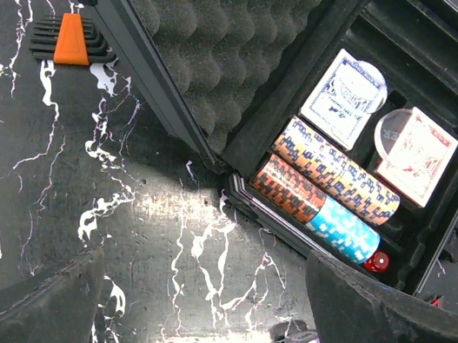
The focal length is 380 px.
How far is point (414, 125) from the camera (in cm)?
39.6
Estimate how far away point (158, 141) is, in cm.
37.3
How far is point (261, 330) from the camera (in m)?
0.373
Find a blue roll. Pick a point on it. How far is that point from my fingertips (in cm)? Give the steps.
Where the fingertips would meet: at (202, 256), depth ≈ 14.9 cm
Blue roll: at (336, 226), depth ≈ 35.2 cm
Forward = object depth - fingertip depth = 35.2 - 14.9 = 20.3 cm
Right of the fingertips ≈ 12.2 cm
Down from the fingertips ≈ -0.4 cm
Total distance = √(forward² + right² + down²) = √(20.3² + 12.2² + (-0.4)²) = 23.7 cm
